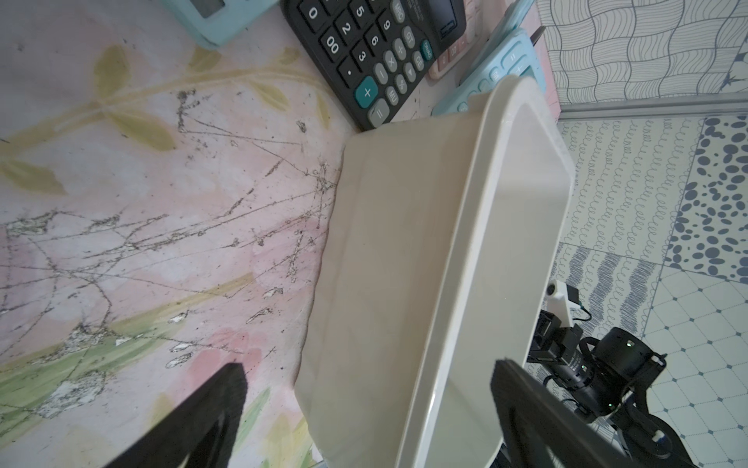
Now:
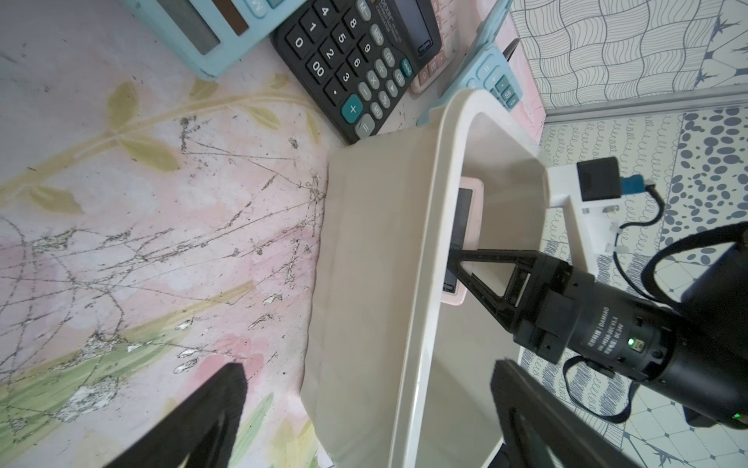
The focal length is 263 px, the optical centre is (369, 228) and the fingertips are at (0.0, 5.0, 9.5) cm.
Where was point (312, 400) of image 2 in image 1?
[307, 393]
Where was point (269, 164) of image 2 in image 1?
[275, 148]
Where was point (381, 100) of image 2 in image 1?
[398, 84]
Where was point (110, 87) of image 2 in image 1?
[97, 50]
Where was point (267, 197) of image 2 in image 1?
[271, 185]
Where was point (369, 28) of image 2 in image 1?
[390, 2]
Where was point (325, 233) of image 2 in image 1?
[335, 224]
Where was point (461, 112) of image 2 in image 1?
[508, 102]
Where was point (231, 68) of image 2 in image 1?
[237, 38]
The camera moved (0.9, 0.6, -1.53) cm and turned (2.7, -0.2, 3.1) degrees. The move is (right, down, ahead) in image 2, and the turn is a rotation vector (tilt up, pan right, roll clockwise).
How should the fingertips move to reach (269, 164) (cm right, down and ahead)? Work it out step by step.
Same point in image 1: (275, 148)
Lens distortion: small
Without the rotation = (275, 148) rotated by (-2.7, 0.2, -3.1) degrees = (273, 167)
Disparity in x = 273 − 269 = 4 px, too small to triangulate
Estimated depth ≈ 21.5 cm
Right of the camera ≈ -8.1 cm
Down from the camera ≈ -4.8 cm
From the fingertips = (right, down, depth) − fingertips = (-8.1, -4.8, 21.5) − (0.0, 5.0, 9.5) = (-8.1, -9.8, 12.0) cm
Between the fingers? no
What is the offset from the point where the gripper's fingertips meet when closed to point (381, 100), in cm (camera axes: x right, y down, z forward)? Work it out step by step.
Same point in image 1: (398, 84)
Lens distortion: small
Without the rotation = (398, 84) rotated by (-2.7, 0.2, -3.1) degrees = (391, 98)
Disparity in x = 391 − 381 = 10 px
Pixels from centre = 391 − 369 = 22 px
Depth = (focal length × move right − pixels from centre × move ahead) ÷ disparity = (263 × 0.9 − 22 × (-1.53)) ÷ 10 = (236.7 − (-33.66)) ÷ 10 = 270.36 ÷ 10 = 27.0 cm
Right of the camera ≈ 1.3 cm
Down from the camera ≈ -12.4 cm
From the fingertips = (right, down, depth) − fingertips = (1.3, -12.4, 27.0) − (0.0, 5.0, 9.5) = (1.3, -17.4, 17.5) cm
Between the fingers? no
